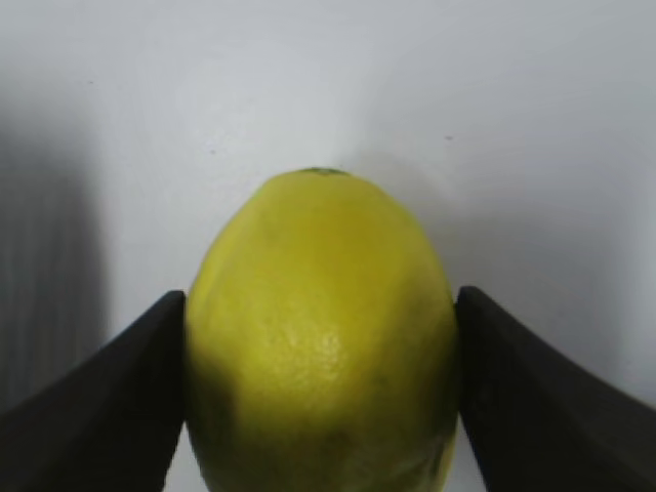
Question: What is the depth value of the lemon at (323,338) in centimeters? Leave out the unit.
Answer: 8.6

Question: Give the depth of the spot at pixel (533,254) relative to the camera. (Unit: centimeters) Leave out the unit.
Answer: 14.2

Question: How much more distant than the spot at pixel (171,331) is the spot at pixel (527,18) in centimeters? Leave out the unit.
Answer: 3.4

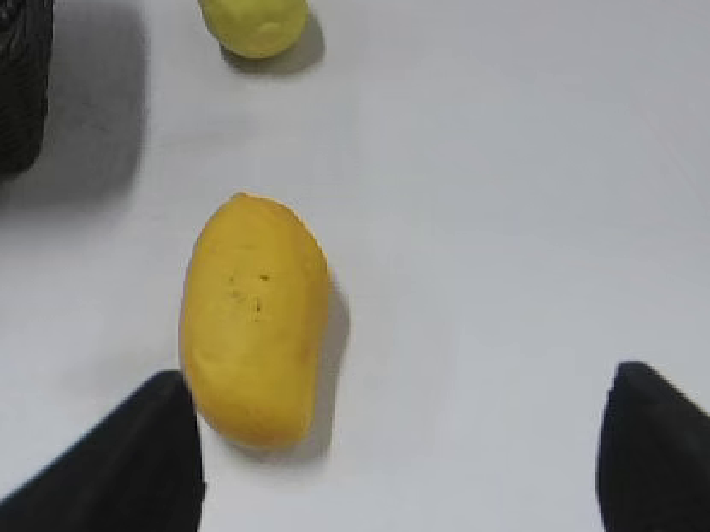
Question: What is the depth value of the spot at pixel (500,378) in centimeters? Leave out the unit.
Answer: 34.6

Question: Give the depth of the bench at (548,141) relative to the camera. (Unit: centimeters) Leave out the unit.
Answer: 42.6

